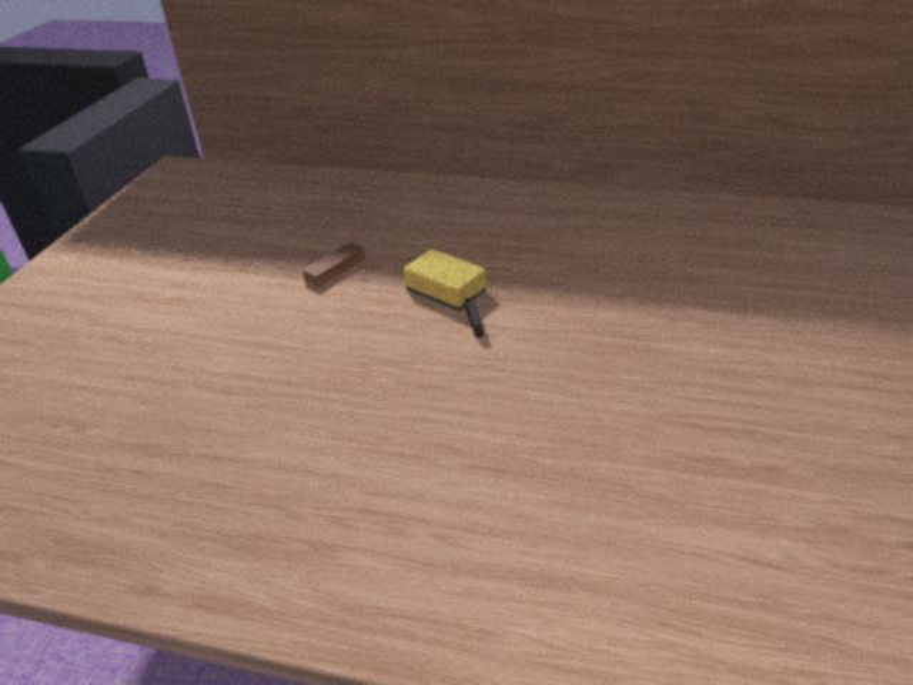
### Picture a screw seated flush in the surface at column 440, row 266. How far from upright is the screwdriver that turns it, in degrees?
0°.

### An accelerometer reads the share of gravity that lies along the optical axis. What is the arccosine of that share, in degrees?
52°.

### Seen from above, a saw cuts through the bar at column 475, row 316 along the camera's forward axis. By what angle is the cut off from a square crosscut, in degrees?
79°.

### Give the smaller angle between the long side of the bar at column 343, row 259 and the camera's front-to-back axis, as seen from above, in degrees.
42°.

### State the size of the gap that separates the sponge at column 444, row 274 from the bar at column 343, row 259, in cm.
10.7 cm.

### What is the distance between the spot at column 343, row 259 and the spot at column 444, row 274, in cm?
17.5 cm.

